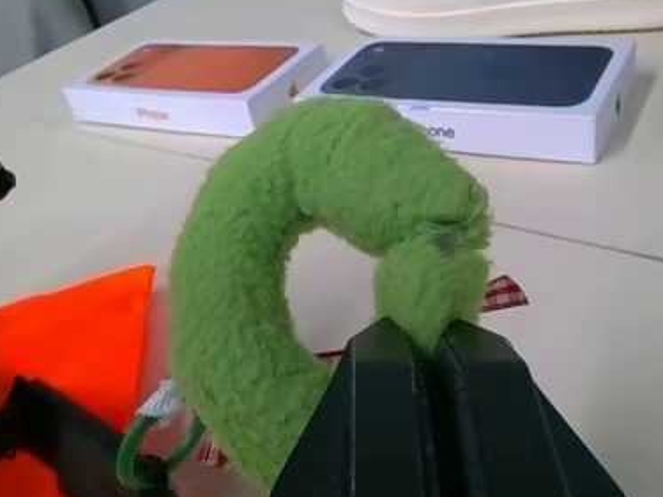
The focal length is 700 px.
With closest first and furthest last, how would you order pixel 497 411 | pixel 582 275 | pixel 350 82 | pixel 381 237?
pixel 497 411 < pixel 381 237 < pixel 582 275 < pixel 350 82

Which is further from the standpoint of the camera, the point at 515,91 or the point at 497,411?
the point at 515,91

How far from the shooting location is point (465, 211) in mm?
93

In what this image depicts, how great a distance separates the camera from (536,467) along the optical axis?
6.3cm

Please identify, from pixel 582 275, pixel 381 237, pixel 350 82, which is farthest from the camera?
pixel 350 82

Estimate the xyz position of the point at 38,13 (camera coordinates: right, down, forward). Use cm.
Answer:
(-45.9, -36.8, 112.4)

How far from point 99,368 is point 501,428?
8.92 inches

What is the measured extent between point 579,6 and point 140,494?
421 mm

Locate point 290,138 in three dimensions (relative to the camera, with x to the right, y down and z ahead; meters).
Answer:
(-0.006, -0.017, 0.107)

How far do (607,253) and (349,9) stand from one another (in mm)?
346

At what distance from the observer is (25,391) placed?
0.19 m

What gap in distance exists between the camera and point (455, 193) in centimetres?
9.3

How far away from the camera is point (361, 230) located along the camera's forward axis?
99 mm

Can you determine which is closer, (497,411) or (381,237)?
(497,411)

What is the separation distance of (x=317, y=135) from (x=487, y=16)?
0.42 meters

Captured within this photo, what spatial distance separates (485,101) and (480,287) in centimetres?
29.3

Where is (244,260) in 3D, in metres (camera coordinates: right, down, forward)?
(-0.013, 0.002, 0.103)

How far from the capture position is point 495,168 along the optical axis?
357 mm

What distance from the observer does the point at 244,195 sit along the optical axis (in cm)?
10.6

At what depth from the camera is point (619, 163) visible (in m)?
0.33

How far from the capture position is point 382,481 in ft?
0.20

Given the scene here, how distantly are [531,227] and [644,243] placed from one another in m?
0.05

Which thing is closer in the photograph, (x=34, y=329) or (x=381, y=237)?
(x=381, y=237)
